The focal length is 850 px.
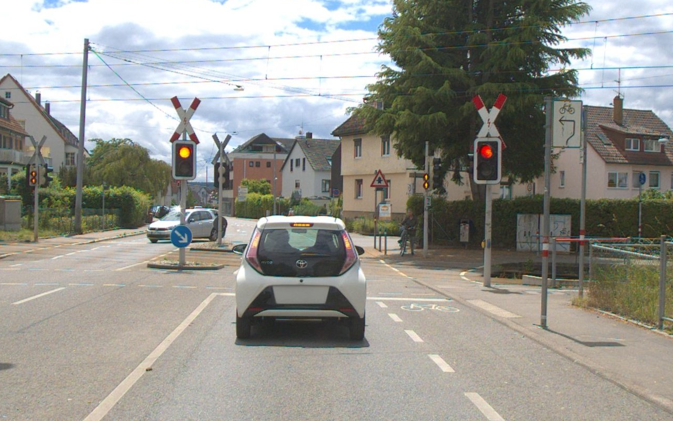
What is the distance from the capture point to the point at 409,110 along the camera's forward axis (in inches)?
1324

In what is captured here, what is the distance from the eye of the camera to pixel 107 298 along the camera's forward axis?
48.5 ft

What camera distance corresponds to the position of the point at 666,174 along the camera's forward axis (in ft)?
221

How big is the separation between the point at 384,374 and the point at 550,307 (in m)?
6.87

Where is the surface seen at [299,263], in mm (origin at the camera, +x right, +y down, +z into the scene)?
(-450, 609, 10190)

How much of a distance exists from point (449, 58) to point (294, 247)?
23.7 metres

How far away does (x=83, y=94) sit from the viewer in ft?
148

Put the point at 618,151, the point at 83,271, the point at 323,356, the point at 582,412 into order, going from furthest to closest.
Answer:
the point at 618,151
the point at 83,271
the point at 323,356
the point at 582,412

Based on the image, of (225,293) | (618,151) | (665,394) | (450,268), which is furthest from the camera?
(618,151)

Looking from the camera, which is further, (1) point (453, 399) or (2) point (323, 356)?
(2) point (323, 356)

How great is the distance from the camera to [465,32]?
33201mm

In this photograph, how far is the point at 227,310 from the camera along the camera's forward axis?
13399mm

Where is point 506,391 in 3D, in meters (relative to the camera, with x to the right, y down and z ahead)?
(1.50, 1.53, 7.56)

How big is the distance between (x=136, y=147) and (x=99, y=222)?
2681 centimetres

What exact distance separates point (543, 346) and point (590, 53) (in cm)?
2520

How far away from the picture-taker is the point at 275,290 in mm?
10000

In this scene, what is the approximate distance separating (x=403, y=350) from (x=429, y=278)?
43.8 feet

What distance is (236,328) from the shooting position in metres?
11.4

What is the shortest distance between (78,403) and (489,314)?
27.2 feet

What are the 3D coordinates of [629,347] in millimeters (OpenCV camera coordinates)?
(3463, 1543, 10145)

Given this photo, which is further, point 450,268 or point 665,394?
point 450,268

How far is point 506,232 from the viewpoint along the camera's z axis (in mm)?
33426

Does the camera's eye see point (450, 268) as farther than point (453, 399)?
Yes
